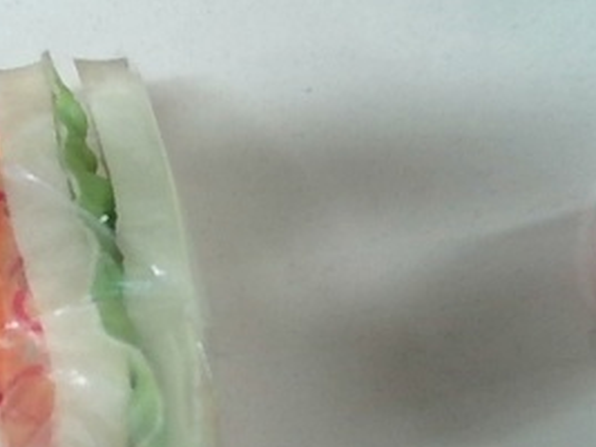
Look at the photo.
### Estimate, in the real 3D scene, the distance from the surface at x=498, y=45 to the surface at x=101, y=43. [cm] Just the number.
10.2

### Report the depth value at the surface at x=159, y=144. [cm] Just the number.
16.6

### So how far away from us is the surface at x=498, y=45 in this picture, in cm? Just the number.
23.4

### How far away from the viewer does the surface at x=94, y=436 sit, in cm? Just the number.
12.9

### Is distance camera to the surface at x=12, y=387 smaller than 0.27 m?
yes

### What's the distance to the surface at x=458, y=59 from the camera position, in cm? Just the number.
23.3

